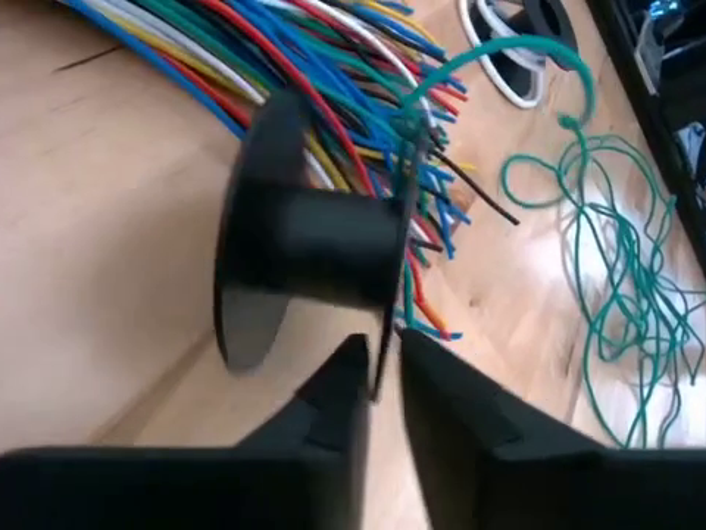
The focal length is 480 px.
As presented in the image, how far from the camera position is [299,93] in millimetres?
151

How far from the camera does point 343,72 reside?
16.4 cm

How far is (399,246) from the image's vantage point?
0.324 feet

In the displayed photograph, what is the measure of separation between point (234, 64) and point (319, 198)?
2.30 inches

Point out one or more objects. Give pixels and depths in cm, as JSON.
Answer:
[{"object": "black spool", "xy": [303, 234], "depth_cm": 10.0}]

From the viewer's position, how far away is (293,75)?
145mm

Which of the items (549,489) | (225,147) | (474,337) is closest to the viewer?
(549,489)

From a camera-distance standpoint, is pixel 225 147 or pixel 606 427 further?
pixel 606 427

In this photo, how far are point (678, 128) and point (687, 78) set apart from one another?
53 mm

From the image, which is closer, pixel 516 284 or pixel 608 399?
pixel 516 284

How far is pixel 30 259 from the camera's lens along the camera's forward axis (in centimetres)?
9.7

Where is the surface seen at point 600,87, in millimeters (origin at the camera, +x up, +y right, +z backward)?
(171, 238, -464)

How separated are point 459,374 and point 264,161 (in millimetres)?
57

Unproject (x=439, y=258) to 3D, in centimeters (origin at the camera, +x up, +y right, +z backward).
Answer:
(0.3, 3.7, -20.6)

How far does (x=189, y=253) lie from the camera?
0.123 metres

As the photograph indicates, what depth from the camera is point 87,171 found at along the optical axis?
109 mm

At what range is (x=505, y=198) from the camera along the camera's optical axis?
10.42 inches

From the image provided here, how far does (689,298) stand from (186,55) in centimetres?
58.1
